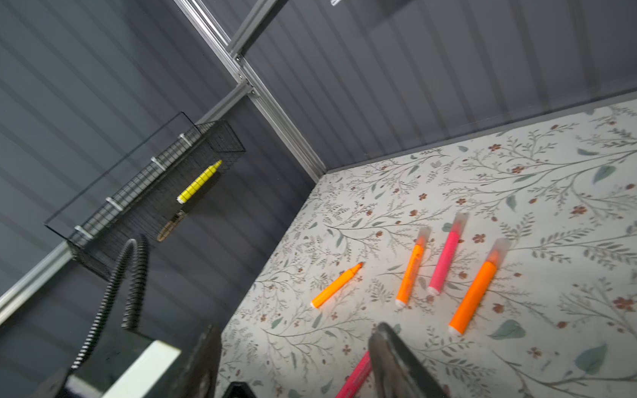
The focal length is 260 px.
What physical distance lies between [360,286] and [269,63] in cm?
61.1

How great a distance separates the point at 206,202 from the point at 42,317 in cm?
37.9

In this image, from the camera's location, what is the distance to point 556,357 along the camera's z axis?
26.5 centimetres

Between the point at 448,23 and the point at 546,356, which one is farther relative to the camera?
the point at 448,23

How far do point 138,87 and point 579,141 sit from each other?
2.826 feet

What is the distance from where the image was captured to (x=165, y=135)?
61.7 centimetres

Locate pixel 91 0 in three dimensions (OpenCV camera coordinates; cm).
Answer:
(-52.7, -43.4, 53.6)

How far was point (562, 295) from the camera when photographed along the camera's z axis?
0.960 feet

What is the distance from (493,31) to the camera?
1.469ft

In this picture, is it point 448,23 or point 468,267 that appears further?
point 448,23

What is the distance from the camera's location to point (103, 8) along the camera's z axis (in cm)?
55.0

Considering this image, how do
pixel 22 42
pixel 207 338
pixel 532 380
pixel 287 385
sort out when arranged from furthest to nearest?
pixel 22 42, pixel 287 385, pixel 532 380, pixel 207 338

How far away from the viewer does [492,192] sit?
429mm

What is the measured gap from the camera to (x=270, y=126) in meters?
0.83

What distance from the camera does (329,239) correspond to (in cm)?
60.9

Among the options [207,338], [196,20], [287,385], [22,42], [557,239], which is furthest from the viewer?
[196,20]

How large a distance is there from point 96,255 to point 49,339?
15.9 cm

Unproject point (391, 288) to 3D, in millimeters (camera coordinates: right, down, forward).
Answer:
(114, 134, 421)

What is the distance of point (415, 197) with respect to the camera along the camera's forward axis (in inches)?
20.78

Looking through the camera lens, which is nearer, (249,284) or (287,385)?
(287,385)

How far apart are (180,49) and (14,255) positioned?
0.57 metres

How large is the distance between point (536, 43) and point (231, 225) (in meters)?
0.73

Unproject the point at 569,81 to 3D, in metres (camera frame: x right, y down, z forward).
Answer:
(0.410, -0.182, 0.452)
